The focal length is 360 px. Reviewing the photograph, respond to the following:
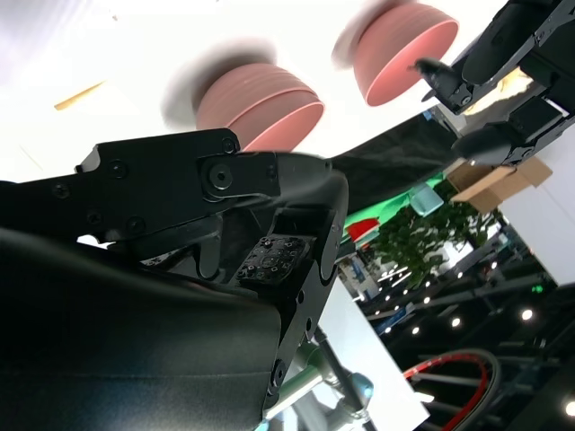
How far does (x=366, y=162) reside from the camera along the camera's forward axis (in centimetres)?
100.9

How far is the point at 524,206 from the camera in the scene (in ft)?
7.59

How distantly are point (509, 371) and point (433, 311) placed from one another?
3.396ft

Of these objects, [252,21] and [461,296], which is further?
[461,296]

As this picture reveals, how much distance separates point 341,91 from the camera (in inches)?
18.93

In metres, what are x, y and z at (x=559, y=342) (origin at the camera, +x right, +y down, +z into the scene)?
(2.656, 1.230, 3.453)

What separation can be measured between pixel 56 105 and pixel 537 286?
4.99 m

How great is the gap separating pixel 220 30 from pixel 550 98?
0.786 feet

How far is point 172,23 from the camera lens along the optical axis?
0.23 m

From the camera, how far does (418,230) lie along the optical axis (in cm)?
369.4

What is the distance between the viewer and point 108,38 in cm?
21.6

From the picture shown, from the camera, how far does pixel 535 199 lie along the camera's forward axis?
2.21 m

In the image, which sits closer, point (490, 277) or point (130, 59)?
point (130, 59)

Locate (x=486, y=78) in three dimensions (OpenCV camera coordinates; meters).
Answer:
(0.120, -0.085, 0.214)

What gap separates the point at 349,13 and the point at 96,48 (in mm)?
236

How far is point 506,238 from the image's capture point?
417.6 cm

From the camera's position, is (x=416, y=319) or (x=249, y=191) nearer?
(x=249, y=191)

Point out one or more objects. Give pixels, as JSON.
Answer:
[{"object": "lone bowl", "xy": [404, 49]}]
